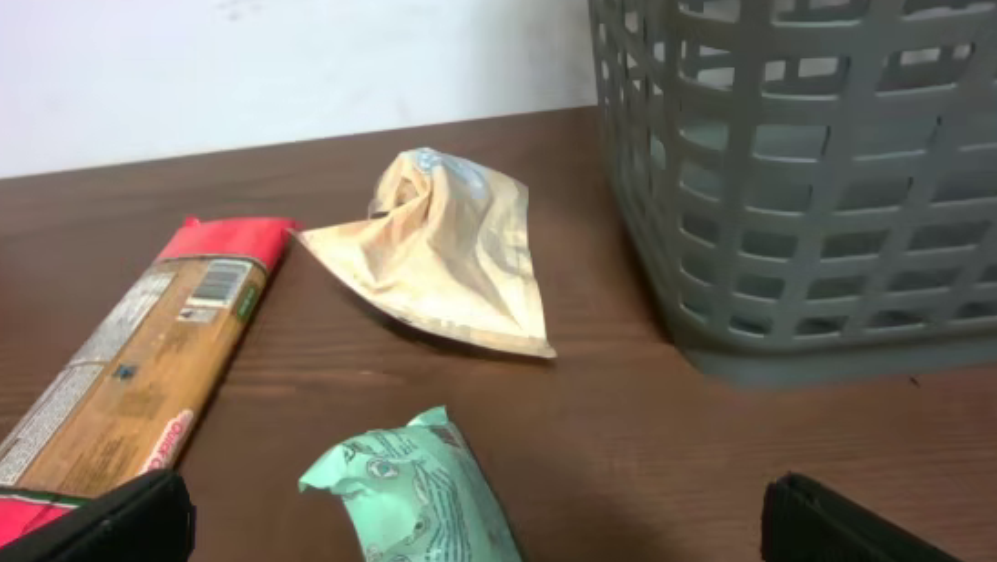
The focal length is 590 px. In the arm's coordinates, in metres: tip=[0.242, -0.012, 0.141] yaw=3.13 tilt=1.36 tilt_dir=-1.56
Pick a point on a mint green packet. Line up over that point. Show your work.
Mint green packet: at (403, 475)
Going straight down, the gripper lands: below the image
Gap right in the image: about -0.039 m
Gap up in the image: about 0.085 m
Image right, in the arm's axes = (cos(yaw), sin(yaw)) = (cos(3.13), sin(3.13)) = (-1.000, 0.012)
Image up, in the arm's axes = (-sin(yaw), cos(yaw)) = (-0.012, -1.000)
Move = gap right * image right + gap up * image up = -0.039 * (-1.000, 0.012) + 0.085 * (-0.012, -1.000) = (0.038, -0.085) m
New position = tip + move = (0.242, -0.012) + (0.038, -0.085) = (0.280, -0.097) m
Distance to move = sqrt(0.038^2 + (-0.085)^2) = 0.093 m
Lined up to begin with (within 0.02 m)? 0.093 >= 0.02, so no
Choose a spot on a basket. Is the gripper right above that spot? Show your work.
Basket: at (828, 92)
Going straight down, the gripper lands: below the image
Gap right in the image: about 0.118 m
Gap up in the image: about 0.140 m
Image right, in the arm's axes = (cos(yaw), sin(yaw)) = (cos(3.13), sin(3.13)) = (-1.000, 0.012)
Image up, in the arm's axes = (-sin(yaw), cos(yaw)) = (-0.012, -1.000)
Move = gap right * image right + gap up * image up = 0.118 * (-1.000, 0.012) + 0.140 * (-0.012, -1.000) = (-0.120, -0.139) m
New position = tip + move = (0.242, -0.012) + (-0.120, -0.139) = (0.122, -0.151) m
Distance to move = sqrt((-0.120)^2 + (-0.139)^2) = 0.184 m
Lined up (within 0.02 m)? 0.184 >= 0.02, so no
